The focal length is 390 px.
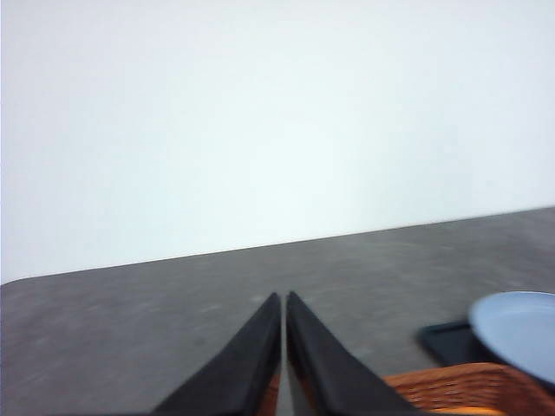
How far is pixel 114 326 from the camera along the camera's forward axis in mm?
573

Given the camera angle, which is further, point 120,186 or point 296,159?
point 296,159

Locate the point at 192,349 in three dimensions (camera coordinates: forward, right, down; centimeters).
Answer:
(51.7, -12.5, 18.6)

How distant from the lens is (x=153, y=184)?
0.728m

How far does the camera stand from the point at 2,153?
64.8 centimetres

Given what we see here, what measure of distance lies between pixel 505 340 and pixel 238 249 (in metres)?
0.500

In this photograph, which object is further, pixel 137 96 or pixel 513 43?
pixel 513 43

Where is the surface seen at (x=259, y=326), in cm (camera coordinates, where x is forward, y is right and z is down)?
(10.1, -0.7, 3.0)

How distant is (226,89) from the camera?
0.714 m

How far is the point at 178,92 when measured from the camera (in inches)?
27.29

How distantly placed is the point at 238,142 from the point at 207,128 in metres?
0.061

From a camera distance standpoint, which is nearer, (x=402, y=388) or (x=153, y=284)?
(x=402, y=388)

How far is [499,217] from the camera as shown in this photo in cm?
95.2

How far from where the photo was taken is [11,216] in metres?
0.682

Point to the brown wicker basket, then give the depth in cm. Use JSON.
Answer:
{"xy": [450, 385], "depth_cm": 37.0}

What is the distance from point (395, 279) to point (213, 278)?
31.8 centimetres

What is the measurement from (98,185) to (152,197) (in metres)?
0.092

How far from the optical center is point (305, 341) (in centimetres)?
9.2
